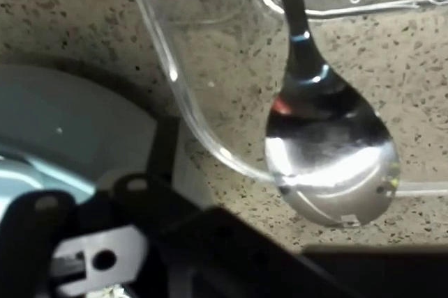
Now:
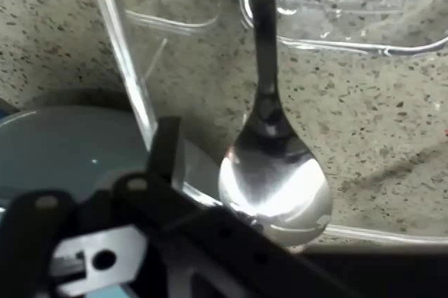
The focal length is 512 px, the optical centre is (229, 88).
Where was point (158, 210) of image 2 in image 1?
on the gripper
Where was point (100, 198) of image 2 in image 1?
on the gripper
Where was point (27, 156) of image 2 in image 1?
[23, 108]
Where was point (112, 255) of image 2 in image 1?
on the gripper
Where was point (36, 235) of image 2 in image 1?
on the gripper
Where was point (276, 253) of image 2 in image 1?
on the gripper
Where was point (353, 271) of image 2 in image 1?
on the gripper
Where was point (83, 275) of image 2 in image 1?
on the gripper
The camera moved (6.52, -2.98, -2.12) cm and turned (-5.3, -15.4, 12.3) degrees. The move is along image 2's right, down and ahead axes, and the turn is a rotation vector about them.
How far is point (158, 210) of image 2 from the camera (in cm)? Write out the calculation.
In image 1: it moves with the camera, so can't triangulate
Depth ≈ 10.6 cm
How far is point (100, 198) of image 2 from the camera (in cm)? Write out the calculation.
In image 1: it moves with the camera, so can't triangulate
Depth ≈ 11.7 cm
